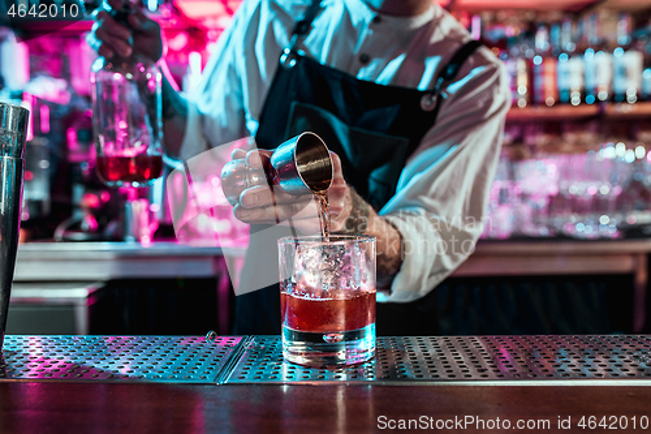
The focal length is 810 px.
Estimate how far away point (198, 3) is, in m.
2.20
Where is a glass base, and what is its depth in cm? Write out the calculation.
Position in the image: (328, 347)
Edge pixels: (283, 348), (374, 346)
Apparent size = √((374 - 283)² + (348 - 346)²) = 91 px
Real size ≈ 8.7 cm
Distance = focal length · real size / apparent size = 810 · 8.7 / 91 = 77.4 cm
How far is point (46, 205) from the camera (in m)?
2.35
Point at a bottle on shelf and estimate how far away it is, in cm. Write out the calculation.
Position in the image: (626, 64)
Edge pixels: (624, 13), (629, 103)
Apparent size = √((629 - 624)² + (103 - 13)²) = 90 px
Real size ≈ 24.9 cm
Distance = focal length · real size / apparent size = 810 · 24.9 / 90 = 224.1 cm
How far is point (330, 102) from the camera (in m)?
1.28
